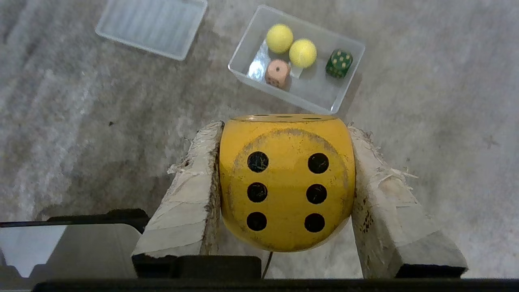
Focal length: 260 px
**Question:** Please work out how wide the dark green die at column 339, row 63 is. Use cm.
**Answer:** 5.1 centimetres

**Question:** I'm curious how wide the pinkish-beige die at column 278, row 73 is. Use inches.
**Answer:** 2.1 inches

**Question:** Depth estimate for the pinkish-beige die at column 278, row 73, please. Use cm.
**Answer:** 60.5 centimetres

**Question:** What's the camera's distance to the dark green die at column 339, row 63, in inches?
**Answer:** 23.5 inches

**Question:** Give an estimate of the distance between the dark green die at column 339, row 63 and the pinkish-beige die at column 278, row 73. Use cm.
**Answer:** 14.2 centimetres

